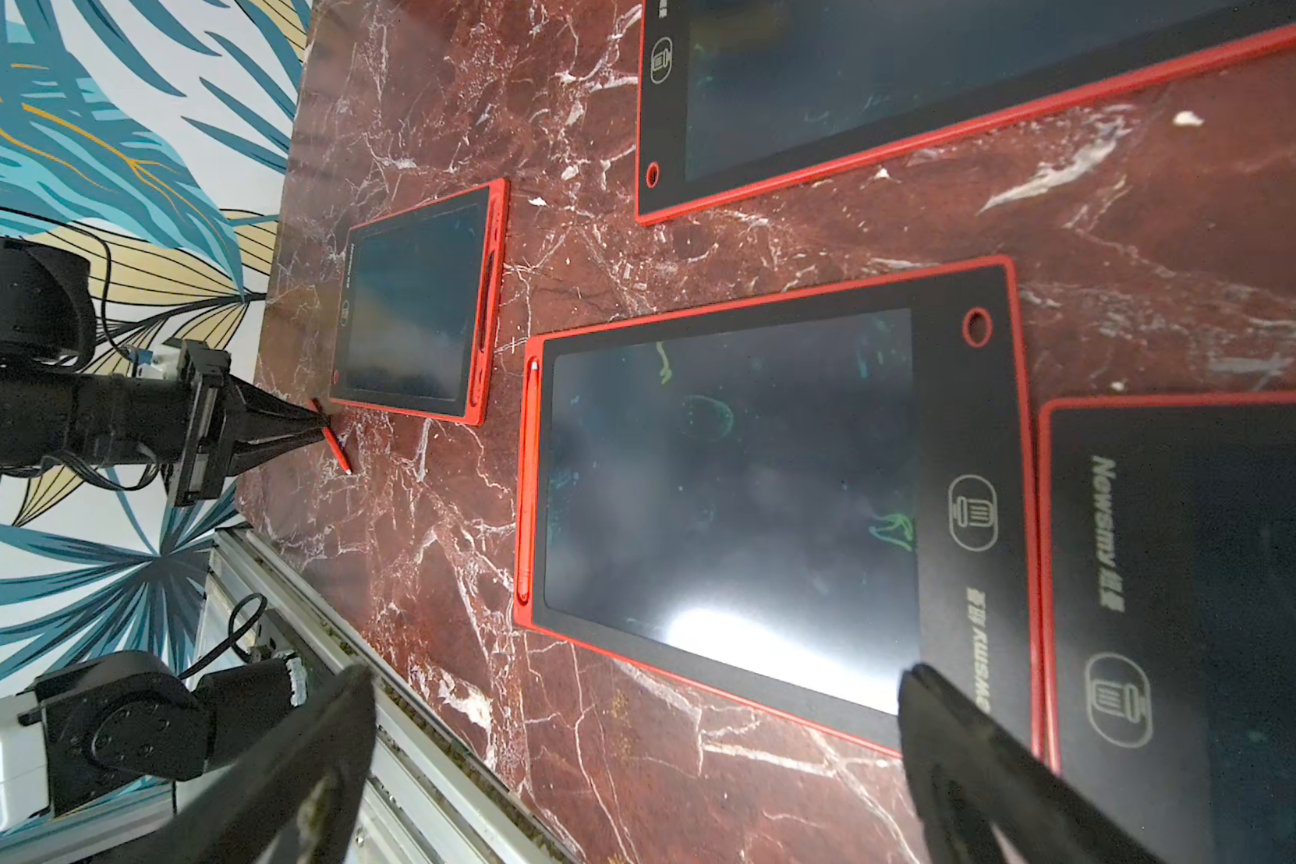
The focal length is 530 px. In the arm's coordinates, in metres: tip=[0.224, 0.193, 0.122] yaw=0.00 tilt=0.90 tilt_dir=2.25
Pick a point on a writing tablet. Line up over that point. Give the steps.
Writing tablet: pixel (1214, 504)
Spot straight below the gripper: (834, 604)
Error right in the image ≈ 0.094 m
Error up in the image ≈ 0.032 m
Image right, in the arm's axes = (cos(yaw), sin(yaw)) = (cos(0.00), sin(0.00)) = (1.000, 0.000)
Image up, in the arm's axes = (-sin(yaw), cos(yaw)) = (0.000, 1.000)
Move = error right × image right + error up × image up = 0.094 × (1.000, 0.000) + 0.032 × (0.000, 1.000) = (0.094, 0.032) m
Target = tip + move = (0.224, 0.193) + (0.094, 0.032) = (0.318, 0.225) m
Length of the move = √(0.094² + 0.032²) = 0.099 m
Lined up to begin with (within 0.02 m)? 0.099 ≥ 0.02, so no
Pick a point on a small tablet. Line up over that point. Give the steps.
Small tablet: pixel (419, 309)
Spot straight below the gripper: (834, 604)
Error right in the image ≈ -0.277 m
Error up in the image ≈ 0.155 m
Image right, in the arm's axes = (cos(yaw), sin(yaw)) = (cos(0.00), sin(0.00)) = (1.000, 0.000)
Image up, in the arm's axes = (-sin(yaw), cos(yaw)) = (0.000, 1.000)
Move = error right × image right + error up × image up = -0.277 × (1.000, 0.000) + 0.155 × (0.000, 1.000) = (-0.277, 0.155) m
Target = tip + move = (0.224, 0.193) + (-0.277, 0.155) = (-0.053, 0.348) m
Length of the move = √((-0.277)² + 0.155²) = 0.317 m
Lined up to begin with (within 0.02 m)? 0.317 ≥ 0.02, so no
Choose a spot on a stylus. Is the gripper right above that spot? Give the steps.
Stylus: pixel (341, 446)
Spot straight below the gripper: (834, 604)
Error right in the image ≈ -0.401 m
Error up in the image ≈ 0.072 m
Image right, in the arm's axes = (cos(yaw), sin(yaw)) = (cos(0.00), sin(0.00)) = (1.000, 0.000)
Image up, in the arm's axes = (-sin(yaw), cos(yaw)) = (0.000, 1.000)
Move = error right × image right + error up × image up = -0.401 × (1.000, 0.000) + 0.072 × (0.000, 1.000) = (-0.401, 0.072) m
Target = tip + move = (0.224, 0.193) + (-0.401, 0.072) = (-0.177, 0.265) m
Length of the move = √((-0.401)² + 0.072²) = 0.407 m
Lined up (within 0.02 m)? 0.407 ≥ 0.02, so no
